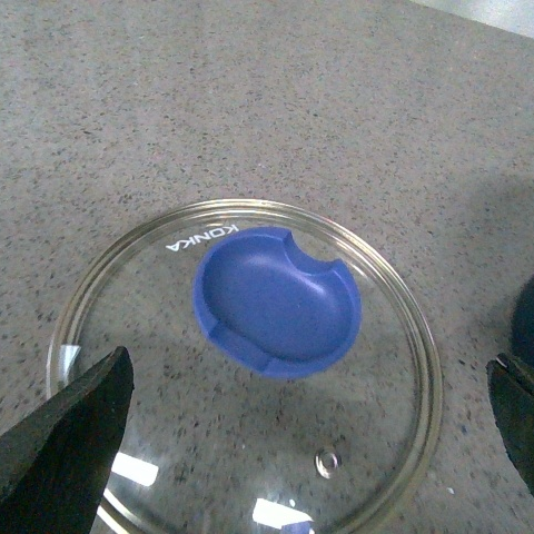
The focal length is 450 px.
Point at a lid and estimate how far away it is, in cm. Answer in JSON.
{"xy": [233, 450], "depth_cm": 17.2}
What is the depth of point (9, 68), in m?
0.28
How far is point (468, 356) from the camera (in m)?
0.22
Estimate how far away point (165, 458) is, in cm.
16.6
